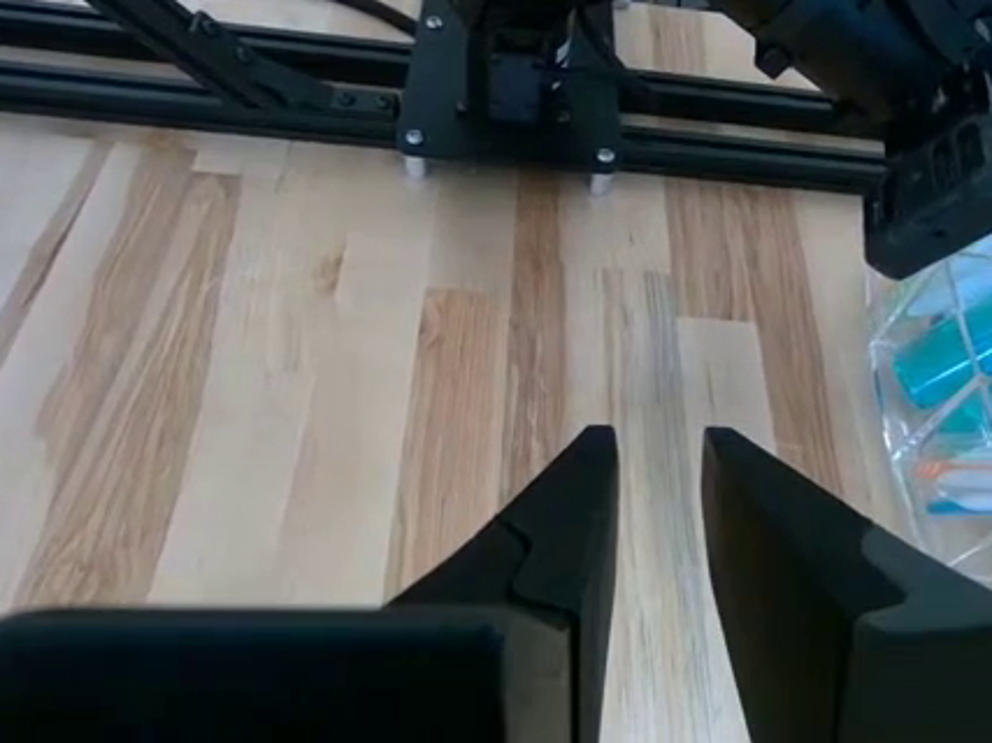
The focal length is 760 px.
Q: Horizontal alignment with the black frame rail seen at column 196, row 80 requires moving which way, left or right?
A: left
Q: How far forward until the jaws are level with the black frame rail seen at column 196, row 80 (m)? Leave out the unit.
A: 0.324
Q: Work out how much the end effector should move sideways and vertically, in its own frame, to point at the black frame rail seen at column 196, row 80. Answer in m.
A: left 0.221 / up 0.039
